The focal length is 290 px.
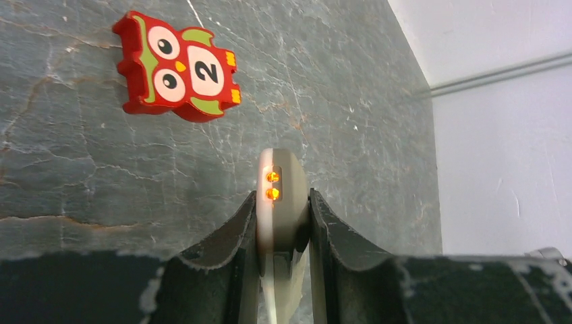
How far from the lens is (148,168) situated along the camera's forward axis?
157 mm

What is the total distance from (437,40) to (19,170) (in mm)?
821

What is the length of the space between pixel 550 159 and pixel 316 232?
826 mm

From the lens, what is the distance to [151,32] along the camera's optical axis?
0.148 meters

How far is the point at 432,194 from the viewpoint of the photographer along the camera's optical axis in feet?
2.304

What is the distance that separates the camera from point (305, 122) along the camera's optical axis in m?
0.288

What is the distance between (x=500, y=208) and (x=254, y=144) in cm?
72.5

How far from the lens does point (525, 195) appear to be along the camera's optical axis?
2.219 feet

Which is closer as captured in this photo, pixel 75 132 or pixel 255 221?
pixel 255 221

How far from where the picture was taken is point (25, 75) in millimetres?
121

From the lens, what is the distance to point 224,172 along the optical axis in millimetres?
198

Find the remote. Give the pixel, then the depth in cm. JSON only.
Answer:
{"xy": [280, 169], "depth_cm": 12.2}

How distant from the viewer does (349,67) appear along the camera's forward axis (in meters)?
0.393

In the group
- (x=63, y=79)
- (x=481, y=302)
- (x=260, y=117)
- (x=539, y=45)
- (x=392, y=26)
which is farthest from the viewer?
(x=539, y=45)

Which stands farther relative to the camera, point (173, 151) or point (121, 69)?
point (173, 151)

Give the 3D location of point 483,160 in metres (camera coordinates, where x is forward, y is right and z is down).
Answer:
(0.752, 0.503, -0.003)

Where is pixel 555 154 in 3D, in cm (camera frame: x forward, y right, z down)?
(66.9, 61.6, -1.8)

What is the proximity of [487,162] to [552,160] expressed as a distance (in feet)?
0.415
